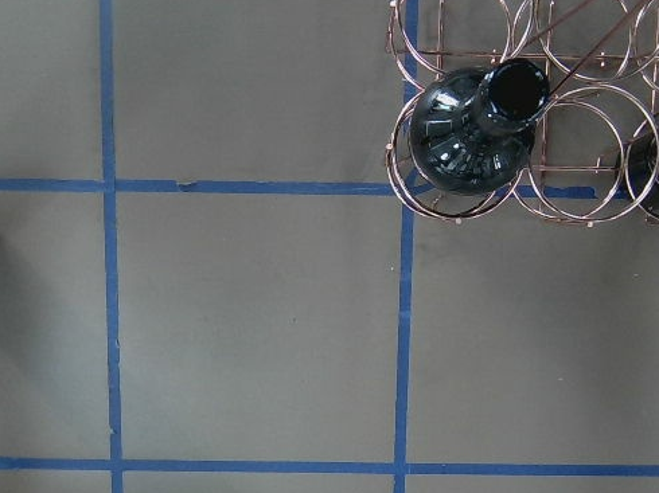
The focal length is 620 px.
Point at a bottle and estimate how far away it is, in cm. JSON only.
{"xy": [502, 116], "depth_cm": 25.5}
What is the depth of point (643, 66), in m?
0.469
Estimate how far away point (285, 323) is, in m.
0.523
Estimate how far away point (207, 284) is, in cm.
51.9
